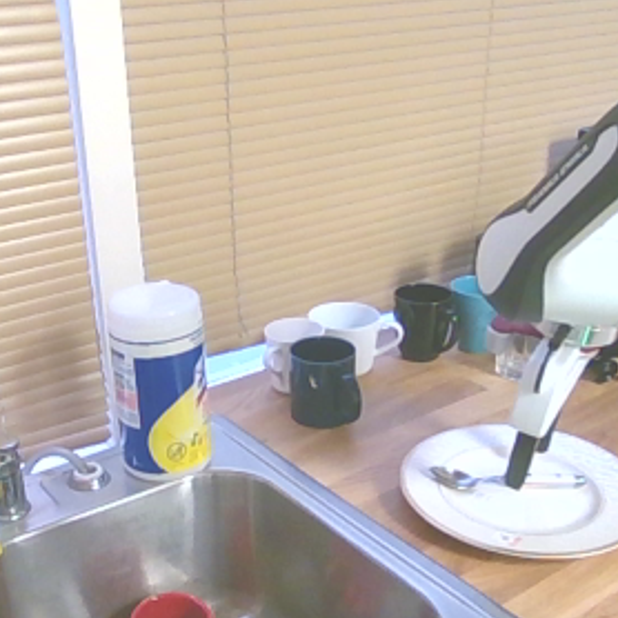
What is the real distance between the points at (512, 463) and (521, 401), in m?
0.108
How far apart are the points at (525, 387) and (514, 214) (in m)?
0.184
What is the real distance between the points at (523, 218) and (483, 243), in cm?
5.6
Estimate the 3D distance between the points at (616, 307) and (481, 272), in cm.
10.9
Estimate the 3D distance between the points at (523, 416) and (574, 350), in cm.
8.1
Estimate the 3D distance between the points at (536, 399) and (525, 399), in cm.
1.0
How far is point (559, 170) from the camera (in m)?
0.647
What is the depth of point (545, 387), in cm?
80.1
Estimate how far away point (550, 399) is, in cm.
80.1
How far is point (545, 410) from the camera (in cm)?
80.6
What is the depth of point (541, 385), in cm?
79.9
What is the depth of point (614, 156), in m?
0.580
